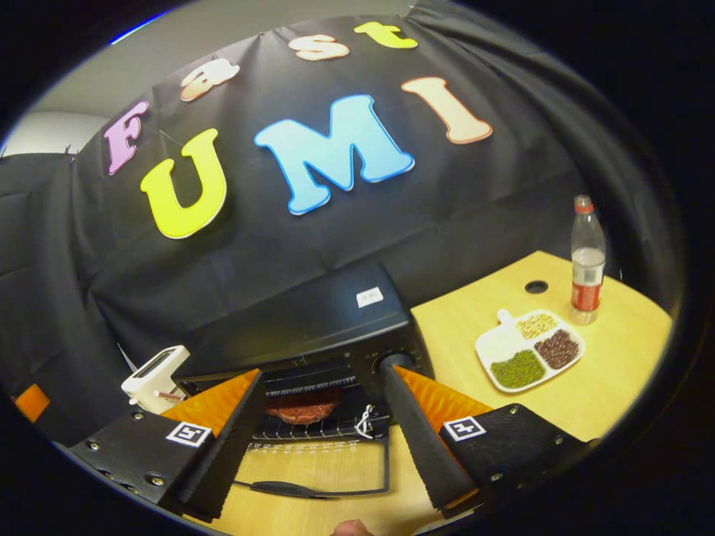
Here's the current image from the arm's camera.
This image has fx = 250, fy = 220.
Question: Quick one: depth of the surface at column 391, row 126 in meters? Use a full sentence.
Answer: From the viewpoint of this photo, the surface at column 391, row 126 is 0.50 m away.

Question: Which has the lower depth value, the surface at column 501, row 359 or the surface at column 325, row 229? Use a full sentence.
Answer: Between the surface at column 501, row 359 and the surface at column 325, row 229, the one closer to the camera is the surface at column 501, row 359.

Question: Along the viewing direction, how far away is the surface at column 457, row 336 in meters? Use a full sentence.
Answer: Relative to the camera, the surface at column 457, row 336 sits at a depth of 0.40 m.

